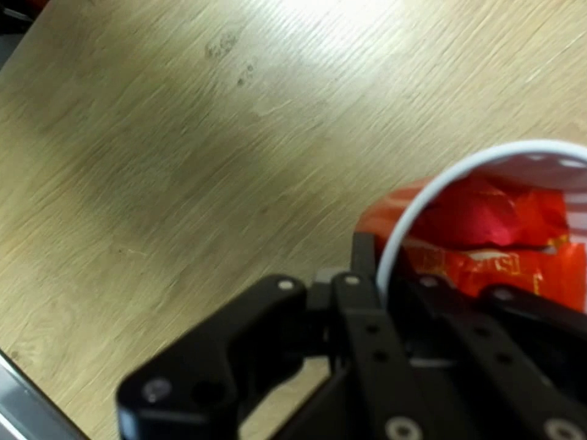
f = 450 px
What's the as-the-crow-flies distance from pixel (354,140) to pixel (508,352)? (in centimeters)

24.5 centimeters

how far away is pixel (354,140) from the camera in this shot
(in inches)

12.7 inches

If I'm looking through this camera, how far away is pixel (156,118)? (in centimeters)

34.2 centimeters

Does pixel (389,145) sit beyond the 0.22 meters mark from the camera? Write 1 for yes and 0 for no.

1

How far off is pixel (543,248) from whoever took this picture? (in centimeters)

16.6 centimeters

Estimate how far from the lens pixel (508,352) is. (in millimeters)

93 millimeters

